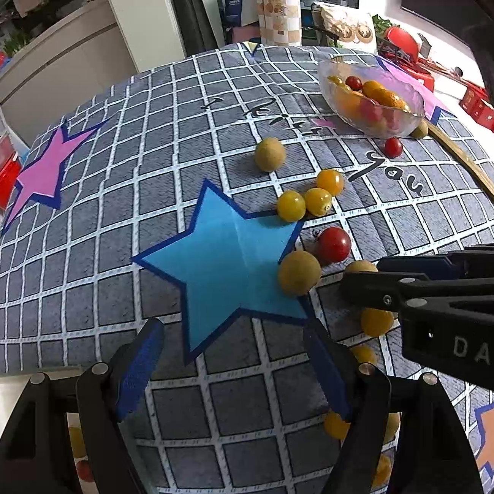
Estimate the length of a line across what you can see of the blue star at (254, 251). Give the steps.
True span ≈ 9.4 cm
Endpoints: (179, 290), (301, 228)
Span in the image = √((301 - 179)² + (290 - 228)²) = 137 px
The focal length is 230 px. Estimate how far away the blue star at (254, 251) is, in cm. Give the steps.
Depth = focal length · true span / span in the image = 230 · 9.4 / 137 = 15.8 cm
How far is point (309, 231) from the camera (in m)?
0.16
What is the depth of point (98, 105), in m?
0.29
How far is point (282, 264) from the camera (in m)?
0.13
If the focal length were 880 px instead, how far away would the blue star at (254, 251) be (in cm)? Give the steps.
Depth = focal length · true span / span in the image = 880 · 9.4 / 137 = 60.4 cm
